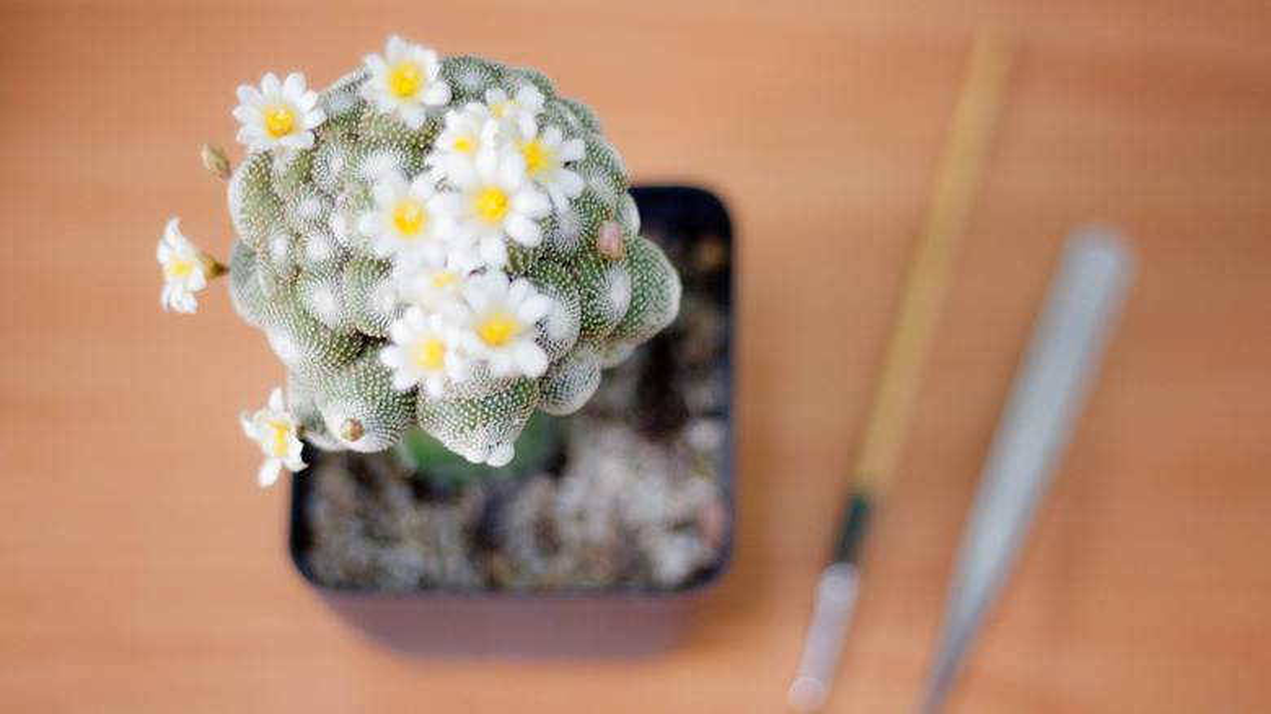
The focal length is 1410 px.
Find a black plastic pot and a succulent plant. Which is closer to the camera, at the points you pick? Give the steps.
Black plastic pot: pixel (561, 607), depth ≈ 19.9 cm
Succulent plant: pixel (429, 253), depth ≈ 14.2 cm
Depths: 14.2 < 19.9
Answer: succulent plant
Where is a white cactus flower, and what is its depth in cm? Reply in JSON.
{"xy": [494, 206], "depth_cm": 14.1}
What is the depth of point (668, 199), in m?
0.207
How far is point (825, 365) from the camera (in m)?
0.243
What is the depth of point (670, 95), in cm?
24.9
